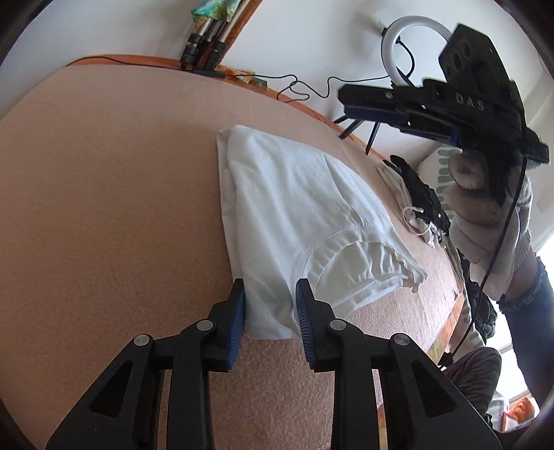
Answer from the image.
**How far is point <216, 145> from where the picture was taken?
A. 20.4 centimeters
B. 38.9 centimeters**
A.

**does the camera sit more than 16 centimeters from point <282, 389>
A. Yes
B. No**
B.

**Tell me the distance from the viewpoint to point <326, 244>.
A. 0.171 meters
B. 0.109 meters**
A.

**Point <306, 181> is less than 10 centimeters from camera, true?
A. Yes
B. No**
B.

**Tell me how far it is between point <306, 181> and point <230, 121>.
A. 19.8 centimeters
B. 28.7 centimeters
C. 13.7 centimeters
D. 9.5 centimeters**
C.

